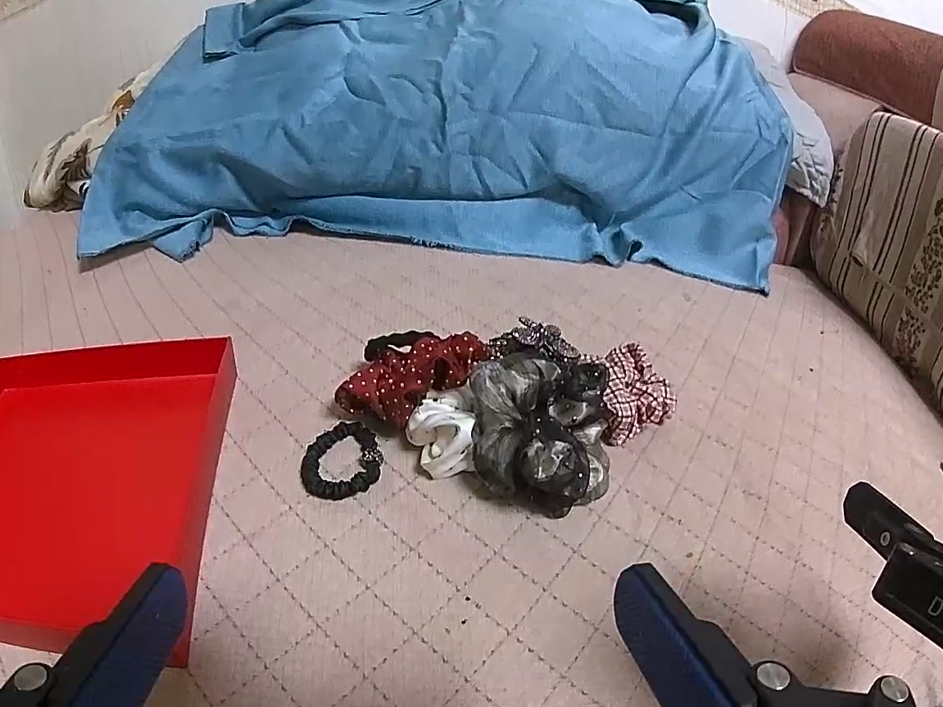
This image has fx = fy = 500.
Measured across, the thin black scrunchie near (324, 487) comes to 0.051 meters.
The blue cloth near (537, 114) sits 0.498 meters from the camera.
